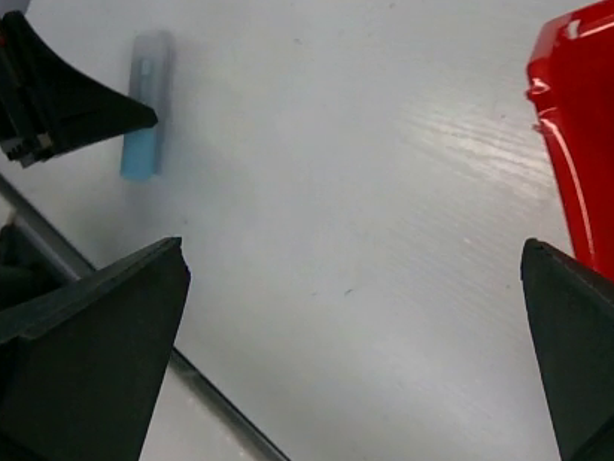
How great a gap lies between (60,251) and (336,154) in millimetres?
310

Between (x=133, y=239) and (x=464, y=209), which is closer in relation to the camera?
(x=464, y=209)

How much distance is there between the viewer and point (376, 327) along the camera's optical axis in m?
0.34

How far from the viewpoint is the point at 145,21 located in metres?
0.53

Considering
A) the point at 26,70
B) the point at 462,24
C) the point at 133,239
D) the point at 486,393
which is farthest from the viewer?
the point at 133,239

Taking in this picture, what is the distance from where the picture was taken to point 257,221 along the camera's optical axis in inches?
16.14

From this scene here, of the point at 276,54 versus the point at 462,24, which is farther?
the point at 276,54

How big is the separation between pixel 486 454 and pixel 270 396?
14.6cm

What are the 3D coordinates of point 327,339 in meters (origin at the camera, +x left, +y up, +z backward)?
(-0.013, -0.065, -0.362)

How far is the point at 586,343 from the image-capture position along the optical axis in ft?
0.33

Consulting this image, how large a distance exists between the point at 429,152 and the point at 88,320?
0.832ft

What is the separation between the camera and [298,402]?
0.37 metres

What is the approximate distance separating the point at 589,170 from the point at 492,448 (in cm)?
15.1

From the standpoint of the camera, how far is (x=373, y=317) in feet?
1.12

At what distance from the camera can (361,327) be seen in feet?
1.14

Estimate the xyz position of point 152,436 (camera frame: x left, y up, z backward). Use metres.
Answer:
(0.108, -0.146, -0.446)

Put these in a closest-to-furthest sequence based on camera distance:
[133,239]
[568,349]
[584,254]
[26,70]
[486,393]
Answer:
[568,349] < [584,254] < [486,393] < [26,70] < [133,239]

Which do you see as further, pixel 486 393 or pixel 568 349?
pixel 486 393

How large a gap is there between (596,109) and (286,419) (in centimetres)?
25.5

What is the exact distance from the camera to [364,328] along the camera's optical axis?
345mm

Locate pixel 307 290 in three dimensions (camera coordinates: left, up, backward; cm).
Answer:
(-0.1, -3.7, -37.5)

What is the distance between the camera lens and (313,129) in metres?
0.39

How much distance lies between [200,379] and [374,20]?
274 mm
